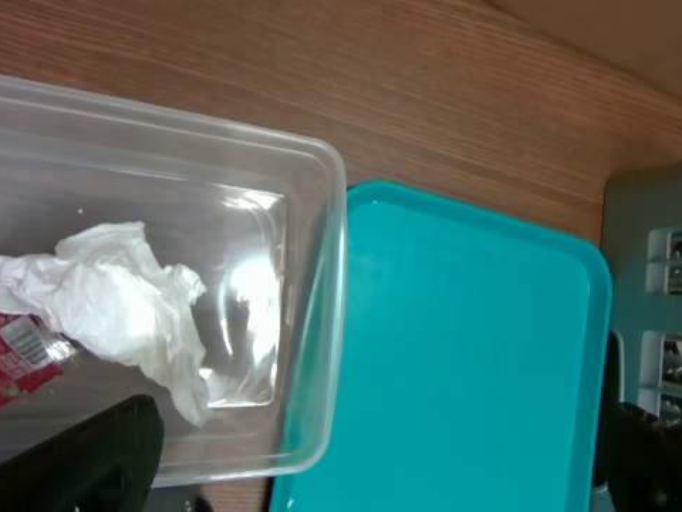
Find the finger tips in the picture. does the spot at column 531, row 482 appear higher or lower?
Lower.

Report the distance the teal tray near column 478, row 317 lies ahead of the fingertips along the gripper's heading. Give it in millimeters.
280mm.

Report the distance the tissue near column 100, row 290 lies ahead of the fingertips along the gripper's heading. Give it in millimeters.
152mm.

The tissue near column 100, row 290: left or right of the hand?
Left.

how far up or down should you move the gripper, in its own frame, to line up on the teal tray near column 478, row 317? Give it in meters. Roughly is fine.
0.16m down.

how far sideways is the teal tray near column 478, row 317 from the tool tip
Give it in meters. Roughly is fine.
0.08m to the right.

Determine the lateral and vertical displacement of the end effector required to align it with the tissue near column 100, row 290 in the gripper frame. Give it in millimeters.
159mm to the left / 58mm down.

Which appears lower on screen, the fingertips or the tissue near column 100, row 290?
The fingertips.

